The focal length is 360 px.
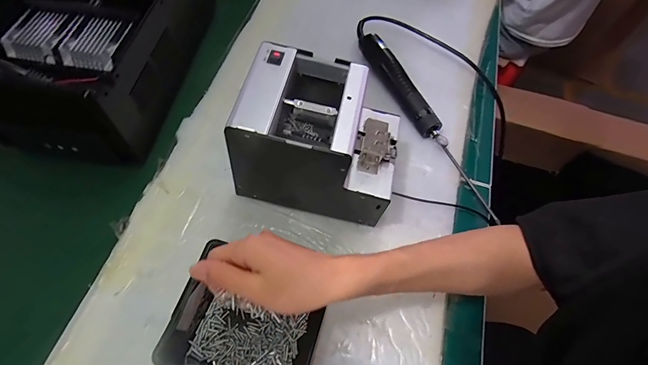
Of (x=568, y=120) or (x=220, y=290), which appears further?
(x=568, y=120)

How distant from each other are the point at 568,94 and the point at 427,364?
190.3cm

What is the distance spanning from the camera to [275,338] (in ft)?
1.201

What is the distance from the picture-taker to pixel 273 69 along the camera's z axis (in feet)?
1.224

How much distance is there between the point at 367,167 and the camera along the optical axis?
0.410 m

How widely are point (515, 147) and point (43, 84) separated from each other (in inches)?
44.27

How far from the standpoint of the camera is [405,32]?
603mm

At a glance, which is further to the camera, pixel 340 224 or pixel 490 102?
pixel 490 102

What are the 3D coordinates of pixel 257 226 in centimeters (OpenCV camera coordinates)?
(-8.1, 5.4, 43.9)

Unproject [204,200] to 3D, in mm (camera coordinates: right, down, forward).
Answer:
(-150, 23, 448)

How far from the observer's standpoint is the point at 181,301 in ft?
1.094

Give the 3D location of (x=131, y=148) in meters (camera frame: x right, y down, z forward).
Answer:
(-0.239, -0.042, 0.443)

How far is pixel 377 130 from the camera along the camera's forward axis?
1.321ft

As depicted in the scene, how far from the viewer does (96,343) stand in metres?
0.361

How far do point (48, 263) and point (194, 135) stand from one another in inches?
14.16

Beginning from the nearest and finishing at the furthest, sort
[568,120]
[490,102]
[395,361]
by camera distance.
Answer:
[395,361]
[490,102]
[568,120]

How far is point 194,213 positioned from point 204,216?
0.55 inches

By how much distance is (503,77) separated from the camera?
1191 millimetres

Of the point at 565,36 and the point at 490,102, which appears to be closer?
the point at 490,102

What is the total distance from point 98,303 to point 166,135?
0.742 feet

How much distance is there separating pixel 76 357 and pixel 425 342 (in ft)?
1.175

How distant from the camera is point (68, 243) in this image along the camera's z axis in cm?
61.6

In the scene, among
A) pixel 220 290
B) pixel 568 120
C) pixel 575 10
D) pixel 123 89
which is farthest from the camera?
pixel 568 120
